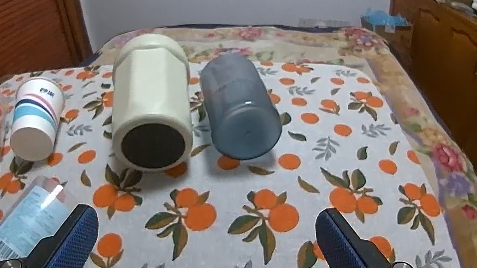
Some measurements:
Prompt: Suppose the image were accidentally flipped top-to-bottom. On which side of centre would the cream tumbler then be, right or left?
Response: left

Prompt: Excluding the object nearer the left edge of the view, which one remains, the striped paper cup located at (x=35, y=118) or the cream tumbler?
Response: the cream tumbler

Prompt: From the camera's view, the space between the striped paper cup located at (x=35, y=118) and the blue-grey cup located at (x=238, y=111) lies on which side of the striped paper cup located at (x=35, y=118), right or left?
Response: right

